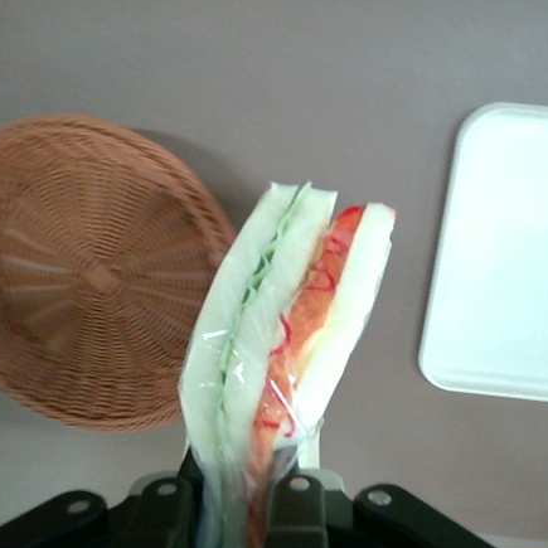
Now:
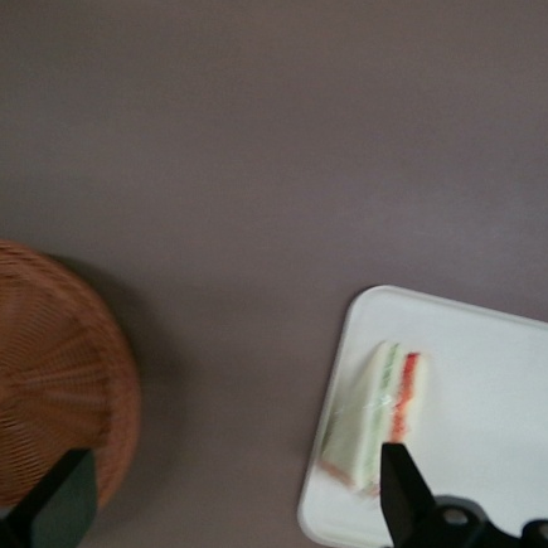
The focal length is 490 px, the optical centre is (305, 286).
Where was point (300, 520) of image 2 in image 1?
[421, 370]
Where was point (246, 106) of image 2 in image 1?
out of view
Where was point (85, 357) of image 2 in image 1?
[179, 233]
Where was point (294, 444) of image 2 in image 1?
[406, 295]
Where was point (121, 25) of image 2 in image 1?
out of view
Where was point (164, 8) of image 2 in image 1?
out of view
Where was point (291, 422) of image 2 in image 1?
[401, 274]
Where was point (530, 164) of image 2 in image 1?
out of view
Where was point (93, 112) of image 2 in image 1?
out of view
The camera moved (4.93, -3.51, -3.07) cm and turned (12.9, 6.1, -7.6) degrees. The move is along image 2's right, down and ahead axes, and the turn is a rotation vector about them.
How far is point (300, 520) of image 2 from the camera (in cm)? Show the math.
In image 1: (421, 370)
Lens distortion: small
Without the rotation = (421, 370) rotated by (-12.9, -6.1, 7.6) degrees = (353, 500)
Disparity in x = 353 - 300 = 53 px
Pixels from centre = 353 - 305 = 48 px
Depth = (focal length · move right - pixels from centre · move ahead) / disparity = (490 · 4.93 - 48 · (-3.07)) / 53 = (2415.7 - (-147.36)) / 53 = 2563.06 / 53 = 48.4 cm
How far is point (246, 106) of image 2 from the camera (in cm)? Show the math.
In image 1: out of view, so can't triangulate
Depth by eye ≈ 45.8 cm
